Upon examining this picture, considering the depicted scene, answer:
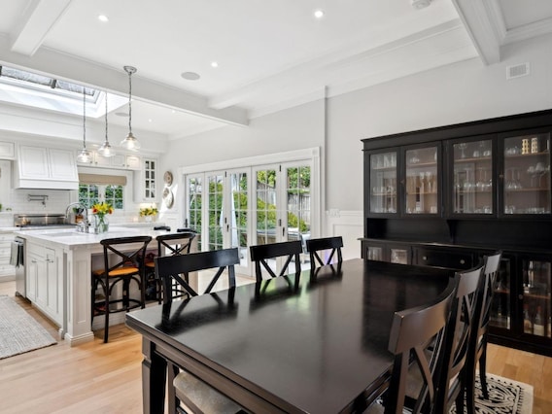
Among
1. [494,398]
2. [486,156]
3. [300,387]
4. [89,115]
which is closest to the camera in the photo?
[300,387]

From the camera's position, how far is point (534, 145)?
111 inches

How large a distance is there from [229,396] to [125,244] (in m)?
2.73

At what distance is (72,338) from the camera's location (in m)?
3.04

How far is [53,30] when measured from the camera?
126 inches

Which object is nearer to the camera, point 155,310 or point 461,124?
point 155,310

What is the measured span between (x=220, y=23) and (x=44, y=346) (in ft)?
10.9

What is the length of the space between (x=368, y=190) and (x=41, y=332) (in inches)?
145

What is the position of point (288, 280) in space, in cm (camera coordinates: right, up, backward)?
(7, -45, -203)

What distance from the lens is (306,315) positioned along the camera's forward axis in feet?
4.53

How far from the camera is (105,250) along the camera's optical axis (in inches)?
120

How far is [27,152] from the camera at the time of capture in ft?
19.9

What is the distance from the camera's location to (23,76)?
522cm

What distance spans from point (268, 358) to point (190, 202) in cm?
645

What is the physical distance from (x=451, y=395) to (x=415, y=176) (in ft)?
8.15

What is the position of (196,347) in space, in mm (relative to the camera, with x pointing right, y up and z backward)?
(-256, -455, -1082)

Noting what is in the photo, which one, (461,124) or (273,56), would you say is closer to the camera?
(461,124)

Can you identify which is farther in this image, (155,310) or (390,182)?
(390,182)

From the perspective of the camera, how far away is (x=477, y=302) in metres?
1.46

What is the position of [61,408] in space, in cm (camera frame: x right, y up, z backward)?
(-132, -125, -207)

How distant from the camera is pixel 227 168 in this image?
20.3 ft

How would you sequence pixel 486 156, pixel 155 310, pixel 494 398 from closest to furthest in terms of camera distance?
pixel 155 310, pixel 494 398, pixel 486 156

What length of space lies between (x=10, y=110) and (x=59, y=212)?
208 cm
